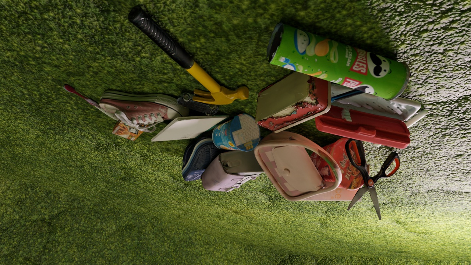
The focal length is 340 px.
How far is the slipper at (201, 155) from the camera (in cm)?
108.5
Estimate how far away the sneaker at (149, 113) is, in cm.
87.5
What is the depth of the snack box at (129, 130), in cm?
104.8
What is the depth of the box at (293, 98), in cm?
69.6
